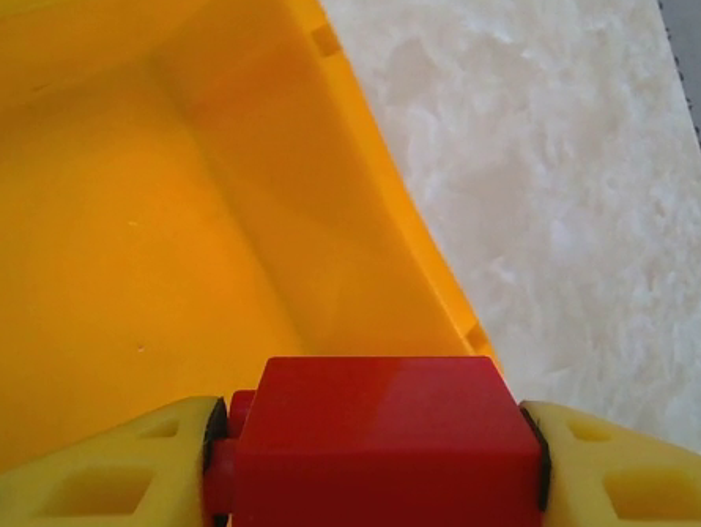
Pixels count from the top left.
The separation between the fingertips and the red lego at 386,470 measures 22 millimeters.
